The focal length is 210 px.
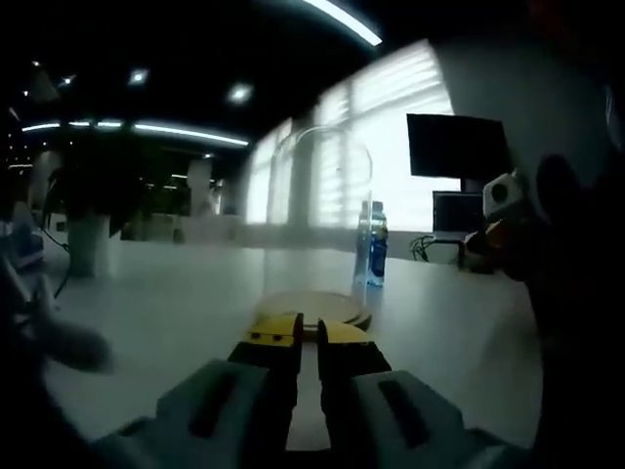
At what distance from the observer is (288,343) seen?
8.3 centimetres

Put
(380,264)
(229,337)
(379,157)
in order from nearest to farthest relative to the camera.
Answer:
(229,337), (380,264), (379,157)

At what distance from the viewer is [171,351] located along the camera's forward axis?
0.472 ft

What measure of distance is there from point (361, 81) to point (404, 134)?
3.271ft

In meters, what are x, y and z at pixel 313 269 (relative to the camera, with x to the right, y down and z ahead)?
(-0.005, 0.053, 0.258)

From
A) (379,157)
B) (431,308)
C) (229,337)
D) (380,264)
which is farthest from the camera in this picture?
(379,157)

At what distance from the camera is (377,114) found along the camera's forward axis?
5.733 ft

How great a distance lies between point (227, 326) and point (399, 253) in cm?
152.7

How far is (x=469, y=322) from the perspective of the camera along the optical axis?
23.9cm

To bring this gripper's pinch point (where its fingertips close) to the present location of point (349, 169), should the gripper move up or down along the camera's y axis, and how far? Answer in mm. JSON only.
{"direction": "up", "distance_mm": 125}

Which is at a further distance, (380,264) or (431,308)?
(380,264)

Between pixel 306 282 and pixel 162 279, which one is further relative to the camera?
pixel 162 279

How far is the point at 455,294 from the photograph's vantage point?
1.307 ft

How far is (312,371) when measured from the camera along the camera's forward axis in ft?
0.530

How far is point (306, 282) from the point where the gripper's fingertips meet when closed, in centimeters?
13.5

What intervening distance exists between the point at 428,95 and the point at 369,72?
0.892 metres

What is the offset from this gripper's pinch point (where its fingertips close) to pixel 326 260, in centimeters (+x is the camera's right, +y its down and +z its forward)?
(1.4, -0.9, 13.6)

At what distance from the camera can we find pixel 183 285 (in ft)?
1.174

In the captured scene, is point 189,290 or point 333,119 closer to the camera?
point 189,290

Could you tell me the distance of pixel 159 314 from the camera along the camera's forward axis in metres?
0.212

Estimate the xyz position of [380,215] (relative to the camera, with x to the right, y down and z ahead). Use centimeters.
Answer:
(16.0, -3.1, 51.2)

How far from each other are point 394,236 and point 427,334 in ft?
4.751

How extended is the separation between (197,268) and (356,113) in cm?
211.0

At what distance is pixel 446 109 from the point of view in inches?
46.51

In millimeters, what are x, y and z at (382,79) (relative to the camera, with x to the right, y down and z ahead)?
(676, -1545, 1681)

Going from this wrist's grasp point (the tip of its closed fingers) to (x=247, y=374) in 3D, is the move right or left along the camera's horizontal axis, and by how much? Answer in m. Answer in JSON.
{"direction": "left", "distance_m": 0.021}

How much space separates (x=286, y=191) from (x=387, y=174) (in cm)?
159.9
